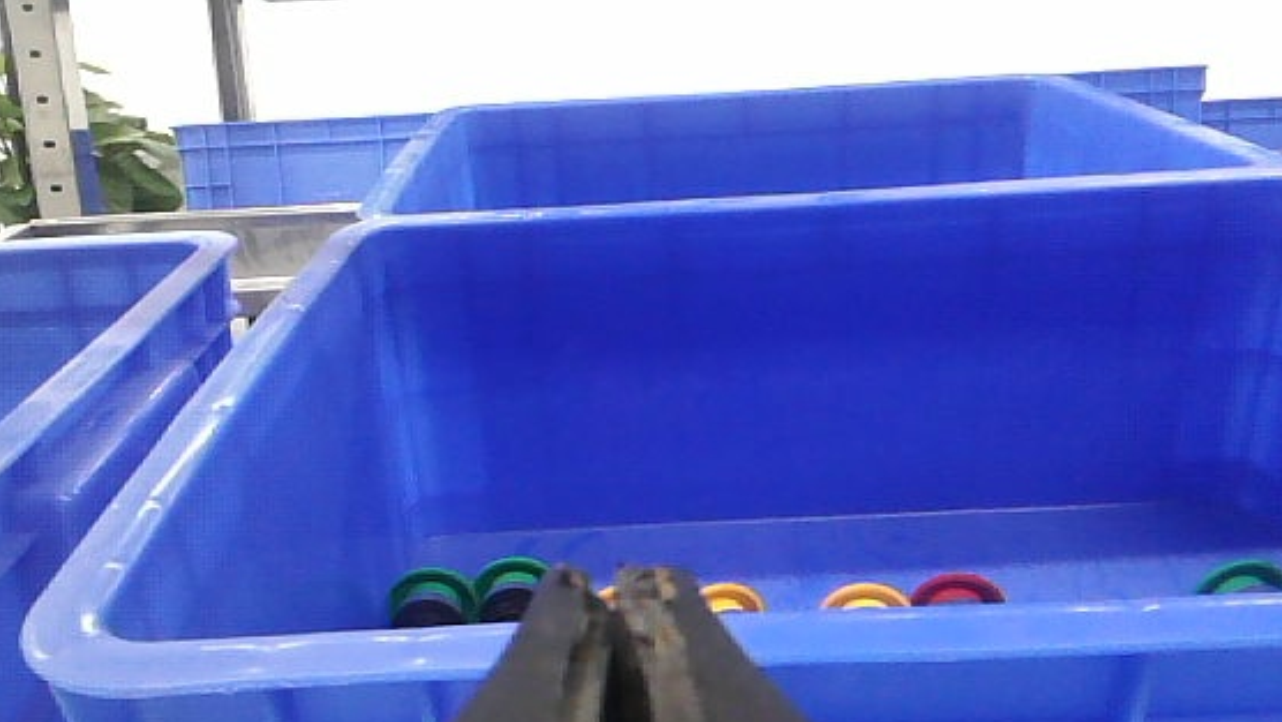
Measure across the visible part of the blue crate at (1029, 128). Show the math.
True size ≈ 42.7 cm
Edge pixels: (397, 163), (1177, 119)
Apparent size = √((1177 − 397)² + (163 − 119)²) = 781 px
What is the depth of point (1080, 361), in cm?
52.0
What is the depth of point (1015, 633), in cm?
20.5
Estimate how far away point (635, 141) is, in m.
0.81
